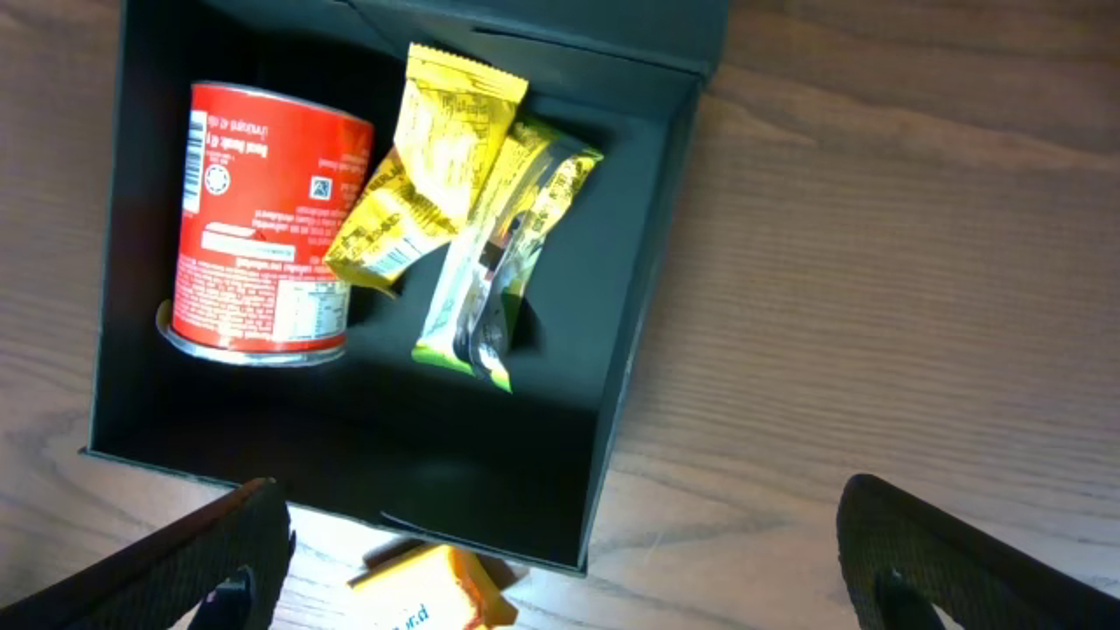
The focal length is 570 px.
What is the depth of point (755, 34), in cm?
24.5
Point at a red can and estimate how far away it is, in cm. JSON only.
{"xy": [263, 221], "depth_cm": 20.5}
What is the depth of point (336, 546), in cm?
30.3
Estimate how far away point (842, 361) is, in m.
0.266
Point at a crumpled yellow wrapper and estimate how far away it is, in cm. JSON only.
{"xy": [429, 167], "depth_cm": 22.4}
